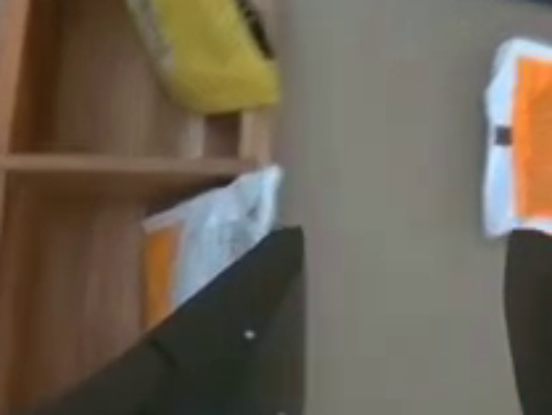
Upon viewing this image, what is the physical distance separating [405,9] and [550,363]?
0.219m

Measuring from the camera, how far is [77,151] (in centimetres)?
27.8

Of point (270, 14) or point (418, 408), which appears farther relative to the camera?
point (418, 408)

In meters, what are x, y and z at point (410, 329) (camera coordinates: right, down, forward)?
(0.043, 0.038, 0.273)

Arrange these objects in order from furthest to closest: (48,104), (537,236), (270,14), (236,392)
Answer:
(48,104), (270,14), (537,236), (236,392)

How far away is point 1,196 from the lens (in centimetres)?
23.4

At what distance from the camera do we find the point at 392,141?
0.932 feet

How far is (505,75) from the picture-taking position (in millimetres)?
278

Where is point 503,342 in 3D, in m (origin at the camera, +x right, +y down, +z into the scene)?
(0.072, 0.042, 0.272)

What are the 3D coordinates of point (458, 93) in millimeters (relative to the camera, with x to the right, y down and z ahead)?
(62, -39, 287)

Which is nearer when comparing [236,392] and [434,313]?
[236,392]

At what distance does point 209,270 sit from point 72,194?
67mm

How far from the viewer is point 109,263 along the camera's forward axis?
10.72 inches

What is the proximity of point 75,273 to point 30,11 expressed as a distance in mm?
80

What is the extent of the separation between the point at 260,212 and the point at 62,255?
0.083m

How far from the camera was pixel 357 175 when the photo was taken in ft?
0.926

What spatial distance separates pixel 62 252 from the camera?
0.267m

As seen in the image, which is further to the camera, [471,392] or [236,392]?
[471,392]

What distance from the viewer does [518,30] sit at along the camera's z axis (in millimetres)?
291

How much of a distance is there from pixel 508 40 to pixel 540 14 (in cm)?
2.1

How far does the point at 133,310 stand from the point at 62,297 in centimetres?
2.2

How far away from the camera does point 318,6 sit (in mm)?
293

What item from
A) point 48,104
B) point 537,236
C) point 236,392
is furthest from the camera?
point 48,104
